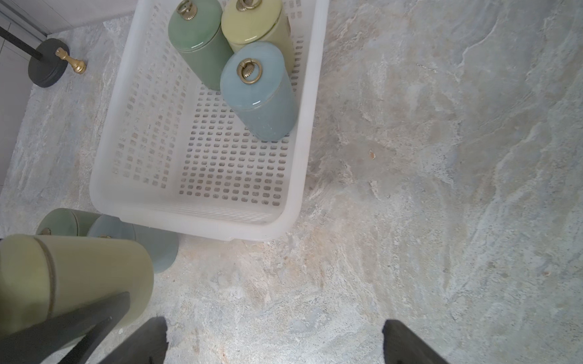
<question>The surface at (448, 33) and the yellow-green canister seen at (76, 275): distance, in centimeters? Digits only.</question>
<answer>45.8</answer>
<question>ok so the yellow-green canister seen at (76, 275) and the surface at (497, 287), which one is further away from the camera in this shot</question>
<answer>surface at (497, 287)</answer>
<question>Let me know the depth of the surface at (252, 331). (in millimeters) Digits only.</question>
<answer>281</answer>
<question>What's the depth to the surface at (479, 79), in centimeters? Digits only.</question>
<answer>30.3</answer>
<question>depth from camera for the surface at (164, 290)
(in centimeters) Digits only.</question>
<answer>32.0</answer>
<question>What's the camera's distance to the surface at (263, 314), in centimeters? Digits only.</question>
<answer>28.4</answer>
